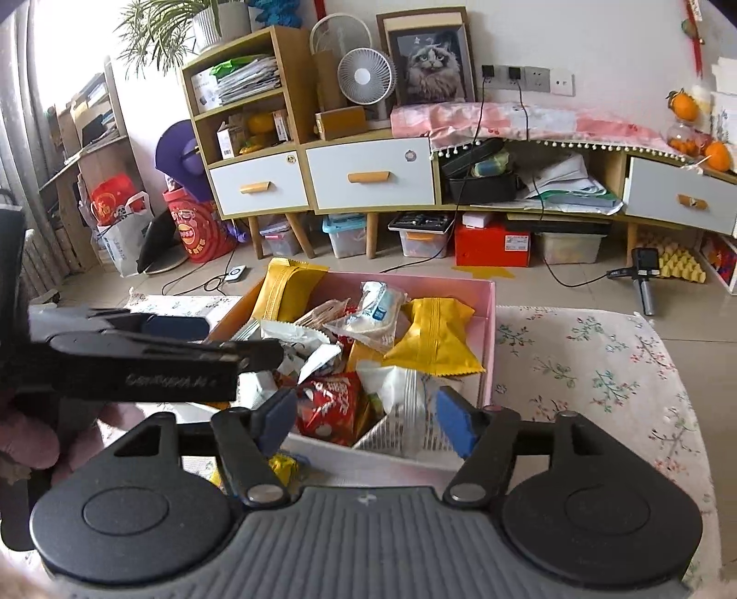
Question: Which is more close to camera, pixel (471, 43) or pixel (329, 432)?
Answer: Pixel (329, 432).

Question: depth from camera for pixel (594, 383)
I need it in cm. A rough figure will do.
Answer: 24 cm.

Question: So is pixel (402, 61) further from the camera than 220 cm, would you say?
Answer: No.

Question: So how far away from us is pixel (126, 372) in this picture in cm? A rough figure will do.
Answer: 11 cm.

